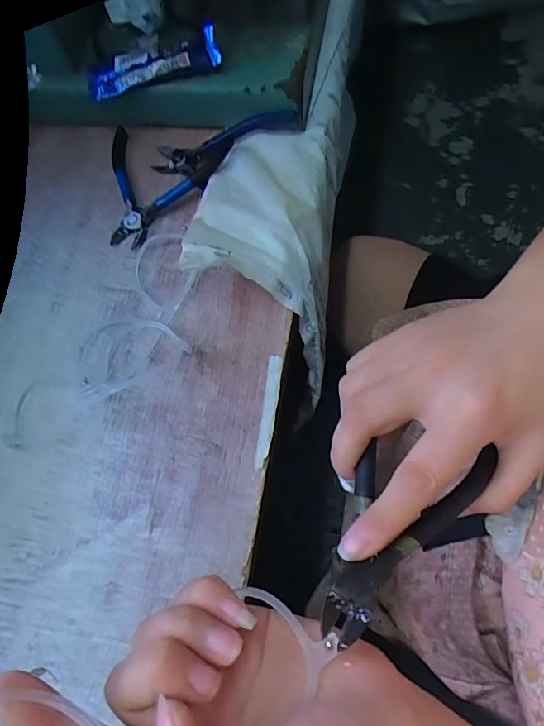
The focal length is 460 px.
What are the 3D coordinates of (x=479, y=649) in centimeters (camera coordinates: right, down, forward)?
(12.4, 17.1, 27.6)

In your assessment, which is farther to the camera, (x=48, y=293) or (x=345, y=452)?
(x=48, y=293)

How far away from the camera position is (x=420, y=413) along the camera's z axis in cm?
20.1

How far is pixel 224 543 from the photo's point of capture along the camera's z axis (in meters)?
0.288

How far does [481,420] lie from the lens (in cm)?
18.2

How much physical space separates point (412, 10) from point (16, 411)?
1544 millimetres

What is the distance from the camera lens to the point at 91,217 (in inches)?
15.47

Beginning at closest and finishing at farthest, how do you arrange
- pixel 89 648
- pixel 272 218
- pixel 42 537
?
pixel 89 648 < pixel 42 537 < pixel 272 218

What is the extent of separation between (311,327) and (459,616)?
0.219m

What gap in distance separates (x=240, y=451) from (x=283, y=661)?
0.462 feet

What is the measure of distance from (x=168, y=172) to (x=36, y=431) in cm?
23.6

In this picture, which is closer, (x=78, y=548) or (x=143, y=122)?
(x=78, y=548)

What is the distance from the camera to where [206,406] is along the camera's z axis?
0.321 metres

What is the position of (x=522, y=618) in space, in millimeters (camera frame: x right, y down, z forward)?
(115, 117, 211)

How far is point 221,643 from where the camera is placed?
160 mm

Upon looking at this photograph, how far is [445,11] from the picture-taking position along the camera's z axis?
4.441 feet

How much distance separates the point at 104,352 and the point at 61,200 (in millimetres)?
159

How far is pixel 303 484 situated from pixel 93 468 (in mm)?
543

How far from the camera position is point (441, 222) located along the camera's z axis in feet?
3.973

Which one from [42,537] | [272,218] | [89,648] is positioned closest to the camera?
[89,648]

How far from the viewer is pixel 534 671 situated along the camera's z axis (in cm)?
19.9

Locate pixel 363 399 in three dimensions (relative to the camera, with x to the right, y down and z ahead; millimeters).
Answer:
(41, 17, 208)

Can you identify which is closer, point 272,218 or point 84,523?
point 84,523
